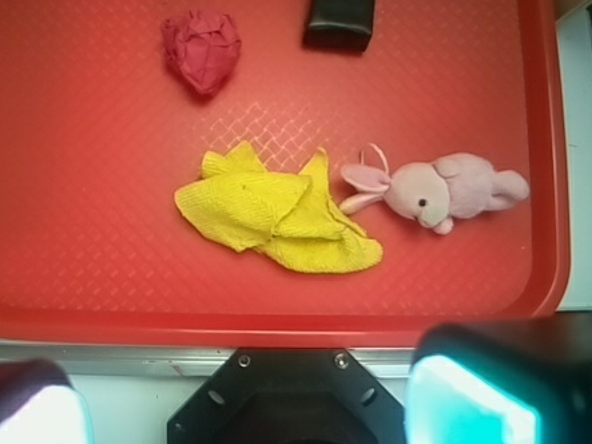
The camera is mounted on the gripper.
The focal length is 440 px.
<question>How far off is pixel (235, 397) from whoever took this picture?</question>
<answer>254 mm</answer>
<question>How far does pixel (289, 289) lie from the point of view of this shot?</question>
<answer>277 mm</answer>
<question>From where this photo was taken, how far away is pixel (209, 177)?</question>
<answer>250 mm</answer>
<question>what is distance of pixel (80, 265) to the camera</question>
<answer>262 mm</answer>
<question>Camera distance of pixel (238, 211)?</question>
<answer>241 mm</answer>
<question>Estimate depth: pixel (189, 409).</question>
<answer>255 mm</answer>
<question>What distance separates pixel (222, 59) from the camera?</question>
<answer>258 mm</answer>
